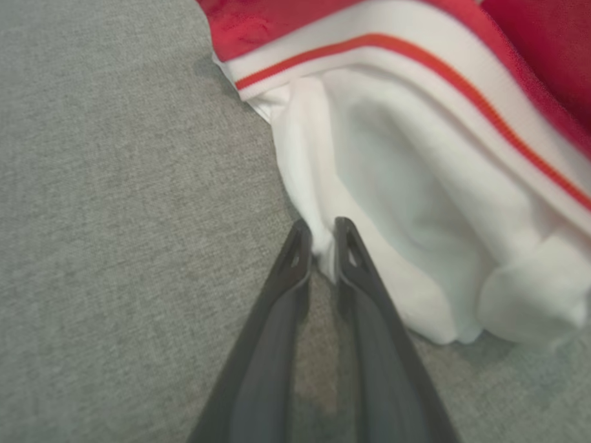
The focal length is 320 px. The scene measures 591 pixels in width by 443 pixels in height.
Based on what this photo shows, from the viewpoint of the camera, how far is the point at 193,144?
11.8 cm

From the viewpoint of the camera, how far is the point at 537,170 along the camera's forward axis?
0.238 ft

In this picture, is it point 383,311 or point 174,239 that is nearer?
point 383,311

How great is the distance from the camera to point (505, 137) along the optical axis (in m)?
0.07

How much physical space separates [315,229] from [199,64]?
10.0 centimetres

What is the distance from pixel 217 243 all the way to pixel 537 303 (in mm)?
88

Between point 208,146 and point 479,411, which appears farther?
point 208,146

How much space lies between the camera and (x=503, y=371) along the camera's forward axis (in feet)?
0.29

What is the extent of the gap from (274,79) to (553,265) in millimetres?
105

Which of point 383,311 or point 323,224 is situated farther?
point 323,224

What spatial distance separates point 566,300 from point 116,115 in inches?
6.15

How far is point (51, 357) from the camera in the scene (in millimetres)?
84

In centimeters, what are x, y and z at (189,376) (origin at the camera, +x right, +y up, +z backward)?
(-2.7, -4.0, -8.4)

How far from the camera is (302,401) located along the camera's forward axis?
0.269ft

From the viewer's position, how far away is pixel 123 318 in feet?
0.29

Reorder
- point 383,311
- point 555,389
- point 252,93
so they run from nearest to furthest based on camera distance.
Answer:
1. point 383,311
2. point 555,389
3. point 252,93

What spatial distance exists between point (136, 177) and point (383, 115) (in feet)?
0.28

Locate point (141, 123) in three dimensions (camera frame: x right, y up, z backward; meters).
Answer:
(-0.059, 0.038, -0.122)

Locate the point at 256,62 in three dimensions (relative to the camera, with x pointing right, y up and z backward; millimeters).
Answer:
(-14, 60, -117)

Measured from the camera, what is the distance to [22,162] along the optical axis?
0.366 ft

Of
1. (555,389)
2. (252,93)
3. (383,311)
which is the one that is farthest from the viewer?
(252,93)

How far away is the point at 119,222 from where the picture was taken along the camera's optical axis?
10.2cm
